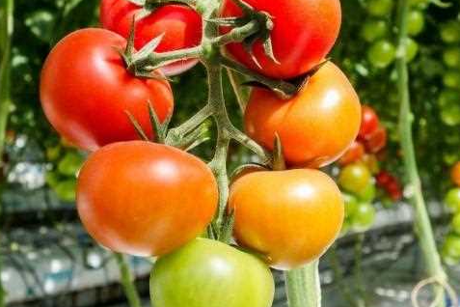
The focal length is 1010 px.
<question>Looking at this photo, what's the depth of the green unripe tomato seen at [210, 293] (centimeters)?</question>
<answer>45 cm.</answer>
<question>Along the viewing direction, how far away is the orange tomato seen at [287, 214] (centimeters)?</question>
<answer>46 cm.</answer>
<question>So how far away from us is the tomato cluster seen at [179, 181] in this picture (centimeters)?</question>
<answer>44 cm.</answer>
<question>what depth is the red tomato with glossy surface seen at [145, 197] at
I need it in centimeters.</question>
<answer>44 cm.</answer>
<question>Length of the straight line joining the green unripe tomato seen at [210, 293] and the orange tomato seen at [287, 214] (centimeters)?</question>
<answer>5 cm.</answer>
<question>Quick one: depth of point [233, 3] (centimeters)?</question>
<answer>44 cm.</answer>
